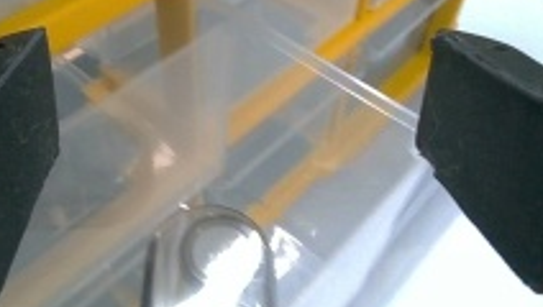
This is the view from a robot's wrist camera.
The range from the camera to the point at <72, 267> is 19.7 centimeters.
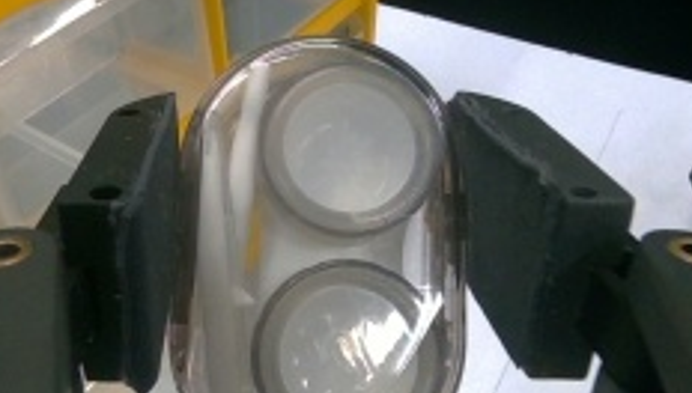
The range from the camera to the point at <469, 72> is 52.8 centimeters.
